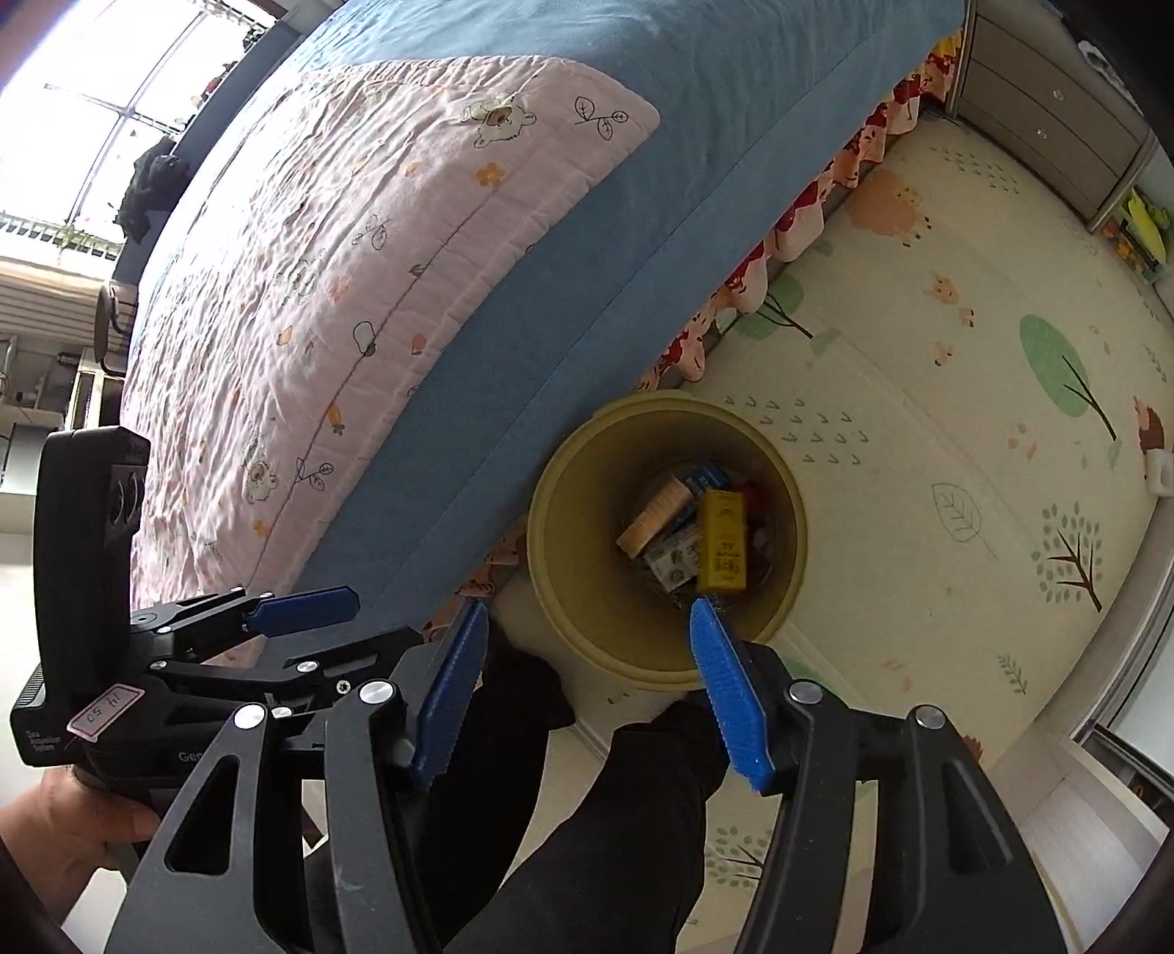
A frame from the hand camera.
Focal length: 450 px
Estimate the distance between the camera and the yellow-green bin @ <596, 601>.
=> From the lens, the yellow-green bin @ <596, 601> is about 20.9 inches away.
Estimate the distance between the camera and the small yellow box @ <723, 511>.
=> From the lens, the small yellow box @ <723, 511> is about 21.5 inches away.
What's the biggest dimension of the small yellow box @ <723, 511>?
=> The object referred to as the small yellow box @ <723, 511> is roughly 5.0 inches long.
